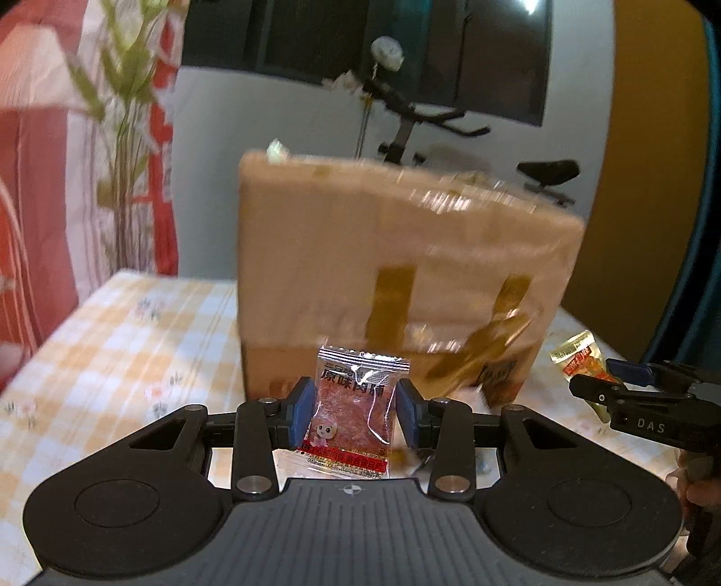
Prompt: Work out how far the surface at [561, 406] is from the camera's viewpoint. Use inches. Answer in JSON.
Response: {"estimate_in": 13.7}

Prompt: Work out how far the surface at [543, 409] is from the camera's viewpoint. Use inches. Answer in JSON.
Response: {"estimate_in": 13.5}

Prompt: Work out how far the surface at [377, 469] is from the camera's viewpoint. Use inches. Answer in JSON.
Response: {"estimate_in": 5.3}

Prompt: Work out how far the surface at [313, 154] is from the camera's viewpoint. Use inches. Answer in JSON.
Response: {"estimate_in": 57.7}

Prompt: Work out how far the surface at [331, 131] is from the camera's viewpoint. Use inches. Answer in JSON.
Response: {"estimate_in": 58.9}

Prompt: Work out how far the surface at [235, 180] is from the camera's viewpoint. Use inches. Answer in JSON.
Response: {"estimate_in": 46.3}

